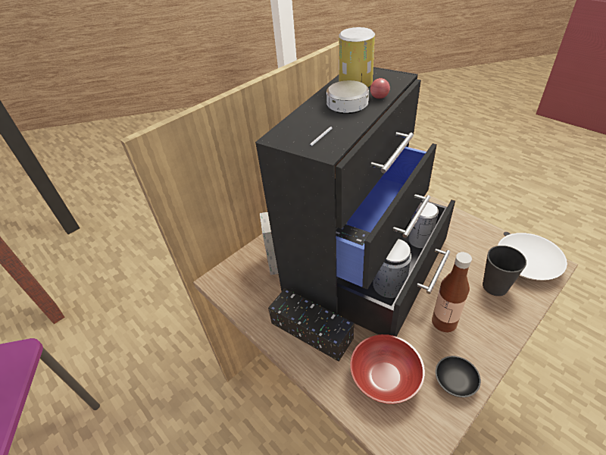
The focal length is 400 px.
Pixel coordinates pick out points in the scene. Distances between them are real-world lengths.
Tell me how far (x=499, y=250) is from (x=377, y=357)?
410mm

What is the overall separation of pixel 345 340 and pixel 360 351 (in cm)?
3.9

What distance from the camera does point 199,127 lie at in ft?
3.13

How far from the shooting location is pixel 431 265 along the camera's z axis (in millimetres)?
1066

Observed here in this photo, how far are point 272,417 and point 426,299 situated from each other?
80.8 centimetres

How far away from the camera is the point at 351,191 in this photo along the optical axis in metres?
0.76

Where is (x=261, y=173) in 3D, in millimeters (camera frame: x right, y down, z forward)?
(-82, -108, 797)

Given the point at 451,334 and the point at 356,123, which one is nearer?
the point at 356,123

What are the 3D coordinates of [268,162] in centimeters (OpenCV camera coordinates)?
(-6.6, -12.4, 76.6)

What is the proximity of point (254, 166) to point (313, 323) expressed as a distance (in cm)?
48.3

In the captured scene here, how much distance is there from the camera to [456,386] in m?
0.85

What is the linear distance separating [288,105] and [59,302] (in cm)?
156.6

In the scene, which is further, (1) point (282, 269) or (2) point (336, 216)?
(1) point (282, 269)

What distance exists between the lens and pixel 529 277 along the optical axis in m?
1.01

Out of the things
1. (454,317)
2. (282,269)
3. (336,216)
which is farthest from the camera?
(282,269)

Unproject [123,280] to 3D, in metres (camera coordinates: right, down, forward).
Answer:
(-0.899, 0.268, 2.010)

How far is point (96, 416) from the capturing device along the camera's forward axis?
1.52 m

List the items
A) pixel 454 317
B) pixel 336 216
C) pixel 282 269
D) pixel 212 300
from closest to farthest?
pixel 336 216
pixel 454 317
pixel 282 269
pixel 212 300

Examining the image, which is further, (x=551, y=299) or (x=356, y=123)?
(x=551, y=299)

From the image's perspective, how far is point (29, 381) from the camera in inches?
45.60

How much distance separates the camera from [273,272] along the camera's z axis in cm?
111.3

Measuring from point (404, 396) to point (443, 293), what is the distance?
23.2cm

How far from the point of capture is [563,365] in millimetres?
1540
